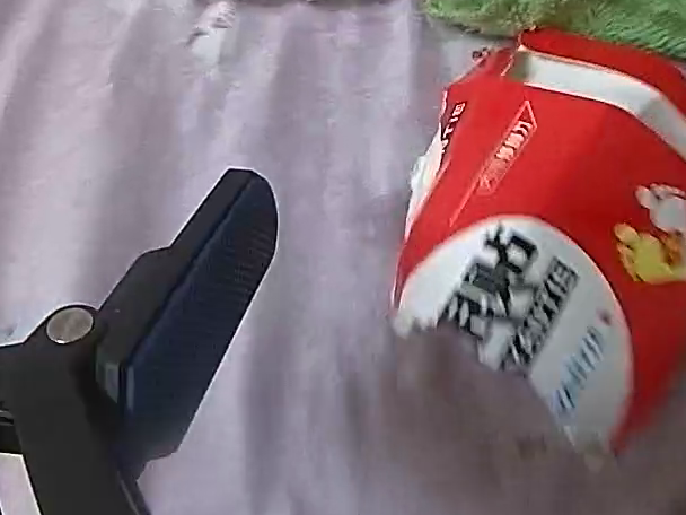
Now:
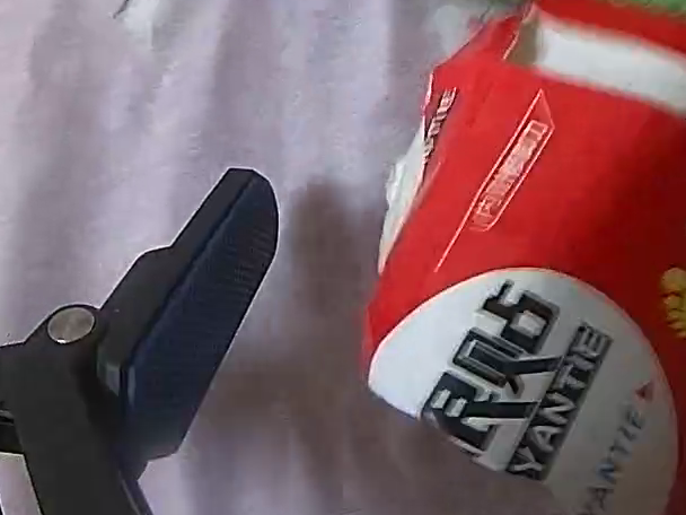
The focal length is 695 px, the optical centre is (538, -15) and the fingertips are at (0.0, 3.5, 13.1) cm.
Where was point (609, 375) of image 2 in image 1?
[577, 300]
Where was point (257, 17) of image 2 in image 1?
[306, 46]
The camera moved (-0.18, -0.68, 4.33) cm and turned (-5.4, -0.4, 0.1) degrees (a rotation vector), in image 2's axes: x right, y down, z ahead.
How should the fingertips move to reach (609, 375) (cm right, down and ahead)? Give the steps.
Same point in image 1: (577, 300)
Lens distortion: too large to triangulate
Depth by eye: about 8.7 cm
Right of the camera: about 1.0 cm
Down from the camera: about 5.5 cm
Offset = (right, down, depth) - fingertips = (1.0, 5.5, 8.7) - (0.0, 3.5, 13.1) = (1.0, 2.0, -4.4) cm
Between the fingers? maybe
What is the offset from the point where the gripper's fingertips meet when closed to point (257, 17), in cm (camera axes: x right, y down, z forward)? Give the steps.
Same point in image 1: (306, 46)
Lens distortion: too large to triangulate
Depth by eye: about 14.3 cm
Right of the camera: about -6.1 cm
Down from the camera: about 0.7 cm
Offset = (right, down, depth) - fingertips = (-6.1, 0.7, 14.3) - (0.0, 3.5, 13.1) = (-6.1, -2.8, 1.2) cm
Between the fingers? no
